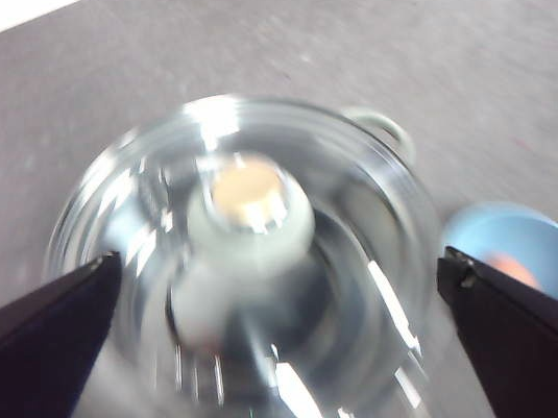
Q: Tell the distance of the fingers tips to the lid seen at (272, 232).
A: 12.9 cm
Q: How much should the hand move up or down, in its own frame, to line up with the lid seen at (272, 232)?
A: down by 5.3 cm
